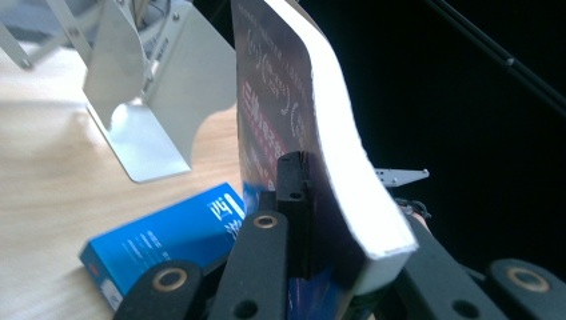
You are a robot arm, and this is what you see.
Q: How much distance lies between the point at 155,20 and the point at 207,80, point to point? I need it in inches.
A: 3.8 inches
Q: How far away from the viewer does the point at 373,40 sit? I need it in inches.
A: 45.6 inches
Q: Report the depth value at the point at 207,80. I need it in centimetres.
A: 36.8 centimetres
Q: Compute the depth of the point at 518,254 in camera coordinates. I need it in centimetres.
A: 100.9 centimetres
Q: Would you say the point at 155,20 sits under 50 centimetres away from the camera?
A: Yes
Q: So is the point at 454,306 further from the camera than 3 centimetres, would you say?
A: Yes
